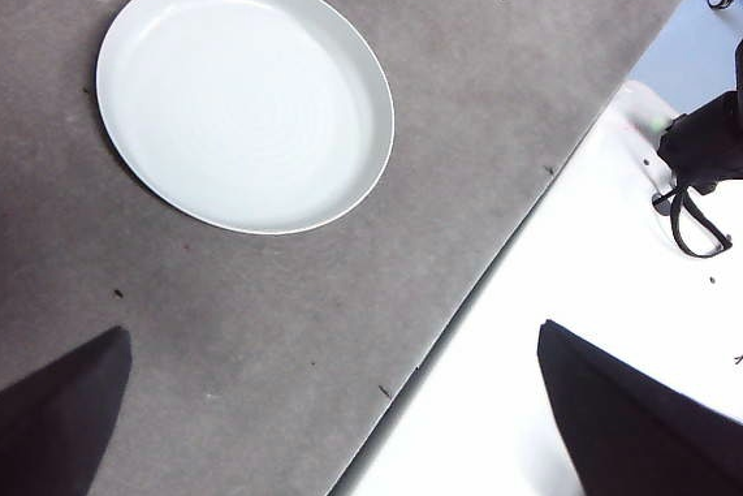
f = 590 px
* **the white plate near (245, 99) horizontal offset from tool tip:** left by 6.0 cm
* **fingers to the white plate forward along the gripper's axis:** 27.6 cm
